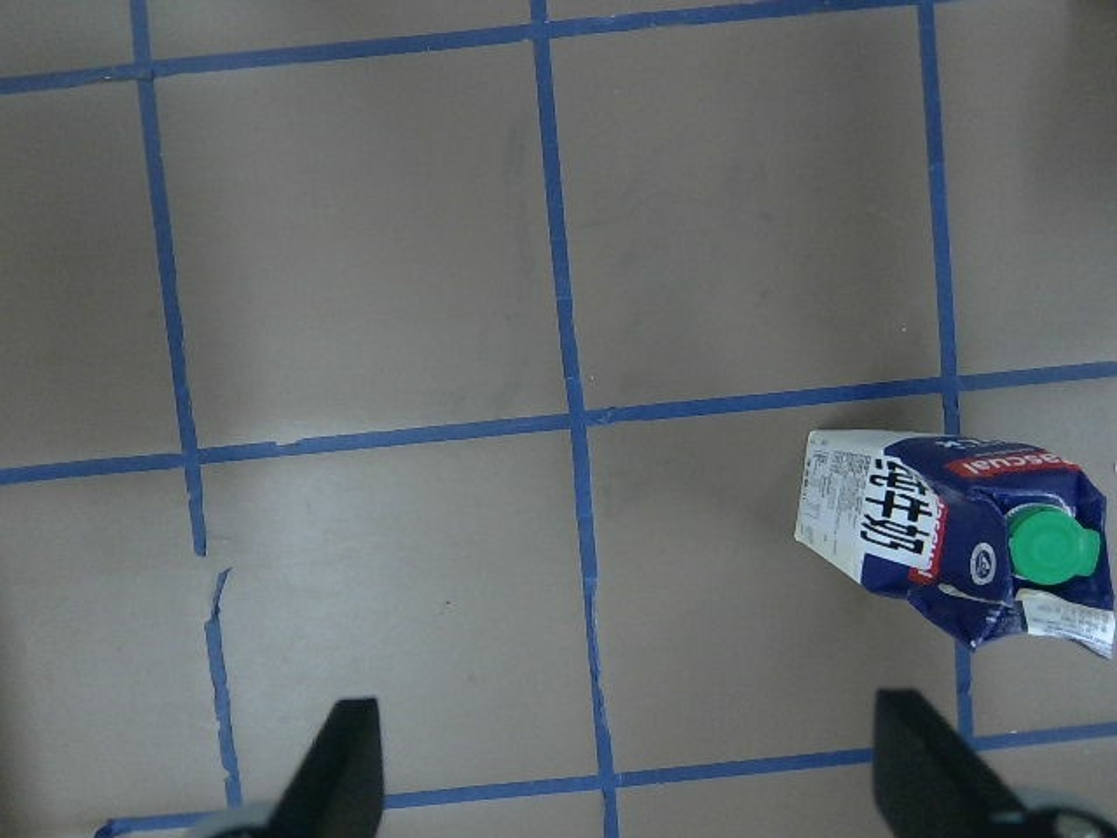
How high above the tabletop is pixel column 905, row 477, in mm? 127 mm
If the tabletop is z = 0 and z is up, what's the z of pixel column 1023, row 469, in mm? 171 mm
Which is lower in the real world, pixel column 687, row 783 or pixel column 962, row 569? pixel column 687, row 783
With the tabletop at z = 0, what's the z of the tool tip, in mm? 355 mm
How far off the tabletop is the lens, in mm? 509 mm
